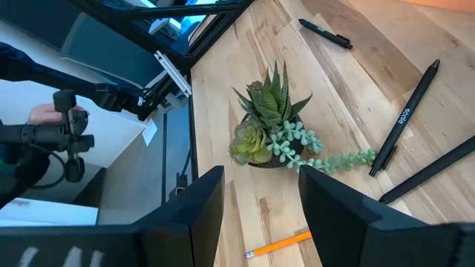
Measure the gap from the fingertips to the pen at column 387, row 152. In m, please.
My estimate: 0.211 m.

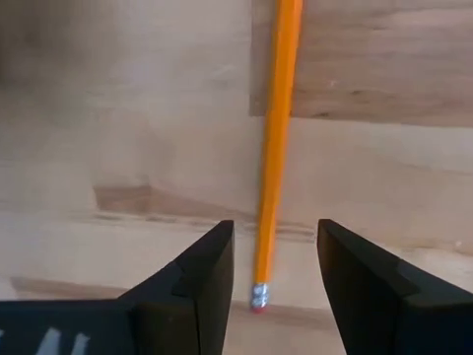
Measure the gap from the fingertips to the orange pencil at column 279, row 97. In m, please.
My estimate: 0.045 m.

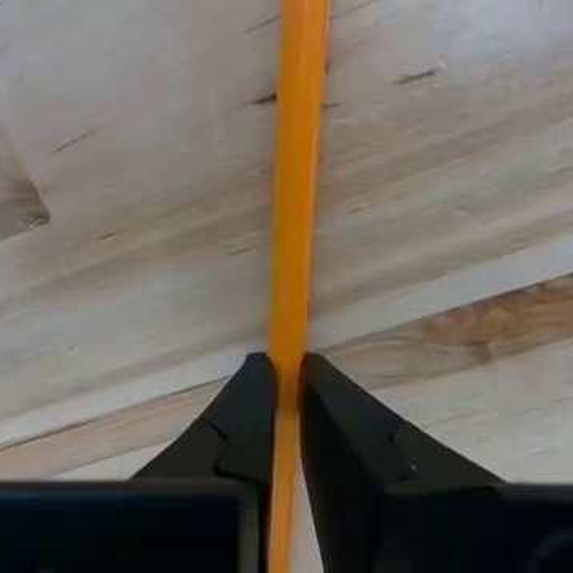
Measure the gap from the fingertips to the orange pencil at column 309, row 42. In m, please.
My estimate: 0.065 m.

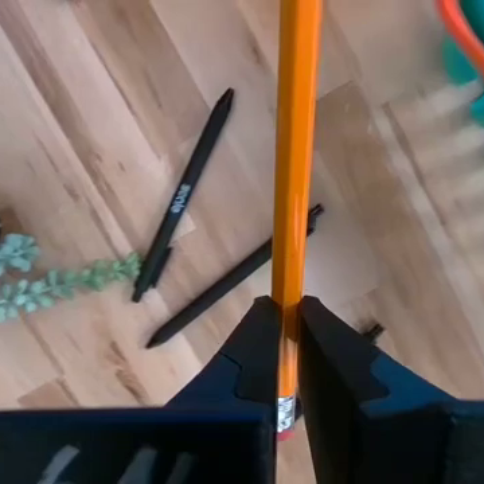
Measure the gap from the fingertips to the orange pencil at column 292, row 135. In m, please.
My estimate: 0.045 m.

